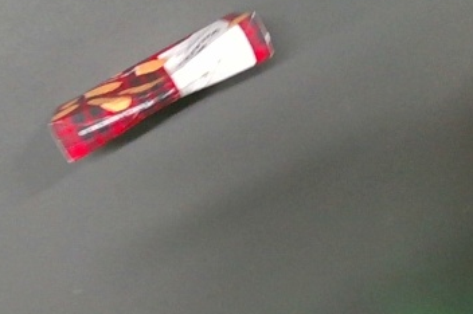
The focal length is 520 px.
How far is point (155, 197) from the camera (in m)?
0.606
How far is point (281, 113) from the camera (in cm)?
58.5
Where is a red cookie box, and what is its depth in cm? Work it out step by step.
Pixel: (161, 85)
Opposite edges: (55, 138), (266, 28)
Size in pixels = √((266 − 55)² + (138 − 28)²) = 238 px
Physical size ≈ 21.3 cm
Distance from the camera = focal length × physical size ÷ size in pixels = 520 × 21.3 ÷ 238 = 46.5 cm
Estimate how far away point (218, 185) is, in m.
0.606
